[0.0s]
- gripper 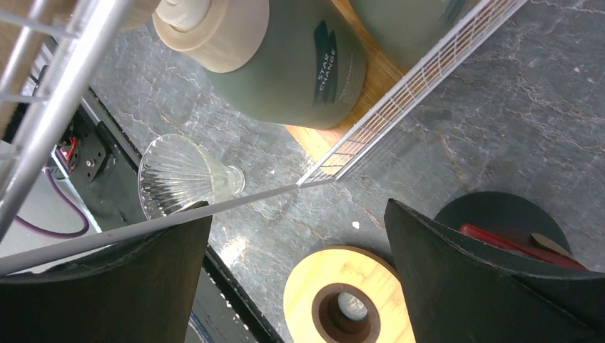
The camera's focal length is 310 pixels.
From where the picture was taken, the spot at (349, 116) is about 264 millimetres away.
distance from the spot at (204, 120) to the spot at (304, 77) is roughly 211 millimetres
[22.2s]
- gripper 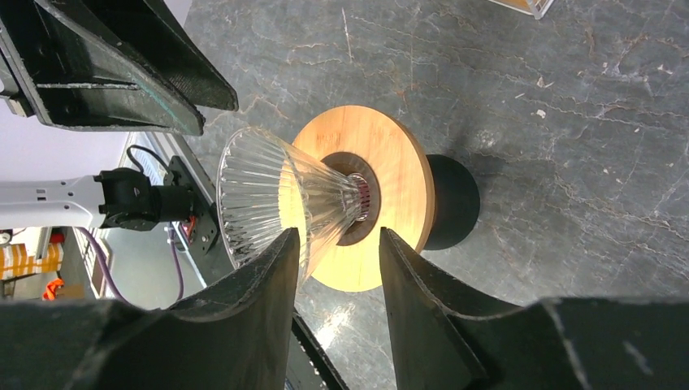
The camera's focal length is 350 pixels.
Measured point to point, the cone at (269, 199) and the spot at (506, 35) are 248 millimetres apart.
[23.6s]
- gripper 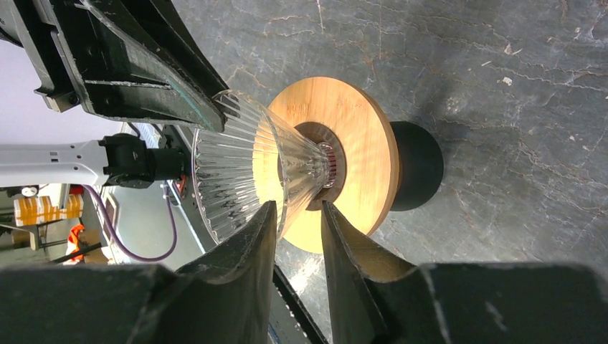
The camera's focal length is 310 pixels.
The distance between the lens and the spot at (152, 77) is 175 millimetres.
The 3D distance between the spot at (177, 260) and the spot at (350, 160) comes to 592 millimetres.
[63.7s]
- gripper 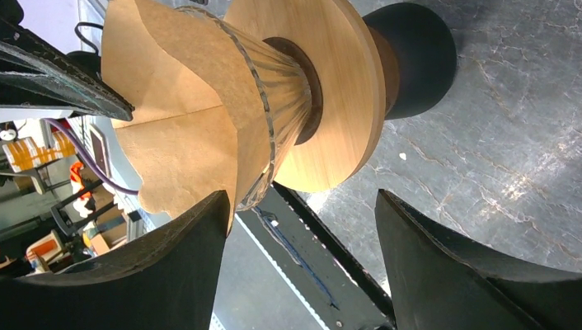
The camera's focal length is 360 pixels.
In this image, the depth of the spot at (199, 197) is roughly 187 millimetres.
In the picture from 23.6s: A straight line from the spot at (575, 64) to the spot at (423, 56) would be 115 millimetres long.
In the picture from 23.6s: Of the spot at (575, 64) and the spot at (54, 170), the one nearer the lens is the spot at (575, 64).
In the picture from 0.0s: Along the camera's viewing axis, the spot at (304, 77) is 172 millimetres out.
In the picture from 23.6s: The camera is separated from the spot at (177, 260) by 661 millimetres.
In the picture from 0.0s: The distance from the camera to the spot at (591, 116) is 204 millimetres.
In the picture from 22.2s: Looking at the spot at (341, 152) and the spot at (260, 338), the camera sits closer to the spot at (260, 338).
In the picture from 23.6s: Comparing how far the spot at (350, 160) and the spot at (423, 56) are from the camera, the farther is the spot at (423, 56).
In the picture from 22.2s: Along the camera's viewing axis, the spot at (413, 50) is 353 millimetres out.
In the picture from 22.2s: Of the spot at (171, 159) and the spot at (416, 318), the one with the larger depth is the spot at (171, 159).
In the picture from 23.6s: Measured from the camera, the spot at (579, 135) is 226 millimetres away.
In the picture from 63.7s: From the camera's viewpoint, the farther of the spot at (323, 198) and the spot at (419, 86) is the spot at (323, 198).
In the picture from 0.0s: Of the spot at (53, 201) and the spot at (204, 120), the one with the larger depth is the spot at (53, 201).
